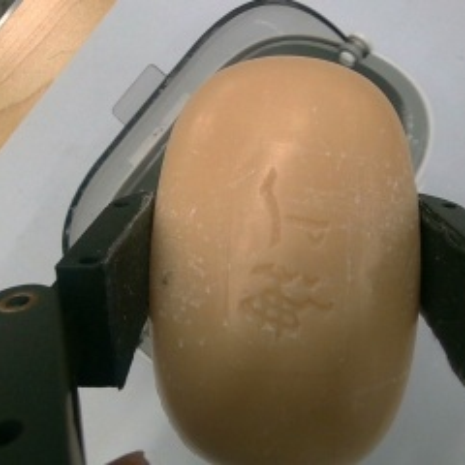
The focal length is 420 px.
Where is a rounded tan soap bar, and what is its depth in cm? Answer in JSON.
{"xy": [285, 237], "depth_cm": 8.1}
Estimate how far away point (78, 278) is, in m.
0.073
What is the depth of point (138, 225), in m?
0.089
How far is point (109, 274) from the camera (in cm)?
7.5
